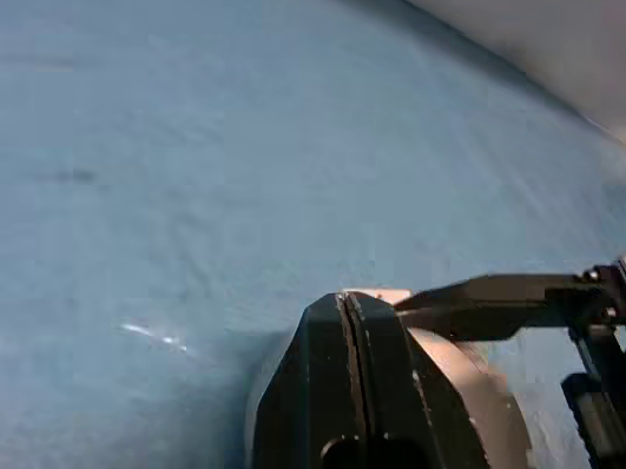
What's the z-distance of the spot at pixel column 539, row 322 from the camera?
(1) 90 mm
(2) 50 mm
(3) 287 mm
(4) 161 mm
(4)
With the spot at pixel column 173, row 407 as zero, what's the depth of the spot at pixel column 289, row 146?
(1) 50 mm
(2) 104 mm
(2)
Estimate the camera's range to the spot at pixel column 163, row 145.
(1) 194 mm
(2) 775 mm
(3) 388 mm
(1)
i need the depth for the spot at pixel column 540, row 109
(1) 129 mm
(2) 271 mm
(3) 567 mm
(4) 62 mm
(3)
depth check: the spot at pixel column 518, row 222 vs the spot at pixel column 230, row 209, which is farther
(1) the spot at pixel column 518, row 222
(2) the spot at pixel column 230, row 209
(1)
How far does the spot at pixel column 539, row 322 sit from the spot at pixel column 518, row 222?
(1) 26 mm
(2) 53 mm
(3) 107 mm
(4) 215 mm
(4)
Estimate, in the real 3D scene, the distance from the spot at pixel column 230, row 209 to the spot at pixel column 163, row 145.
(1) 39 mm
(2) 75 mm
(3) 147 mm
(1)
